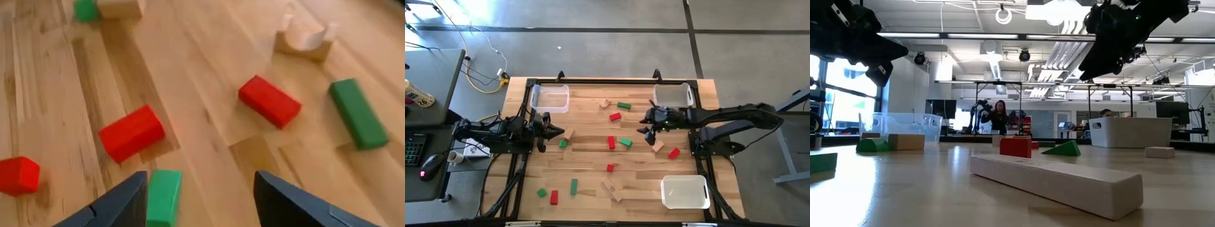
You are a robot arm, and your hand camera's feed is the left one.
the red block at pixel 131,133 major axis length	6.0 centimetres
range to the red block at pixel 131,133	27.5 centimetres
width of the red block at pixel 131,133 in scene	3.9 centimetres
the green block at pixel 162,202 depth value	24.7 centimetres
